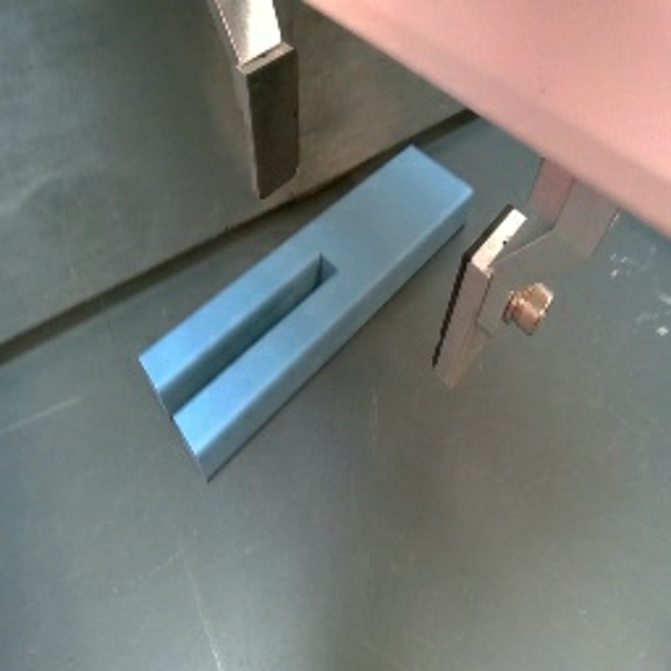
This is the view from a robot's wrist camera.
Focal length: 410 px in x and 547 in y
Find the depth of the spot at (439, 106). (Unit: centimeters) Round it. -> around 23 centimeters
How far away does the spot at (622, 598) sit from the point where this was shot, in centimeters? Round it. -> around 12 centimeters
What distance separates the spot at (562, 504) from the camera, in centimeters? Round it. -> around 14 centimeters
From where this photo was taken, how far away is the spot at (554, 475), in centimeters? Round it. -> around 14 centimeters
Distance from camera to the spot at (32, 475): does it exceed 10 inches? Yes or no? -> no
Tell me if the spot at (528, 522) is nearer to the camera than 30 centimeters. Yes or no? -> yes
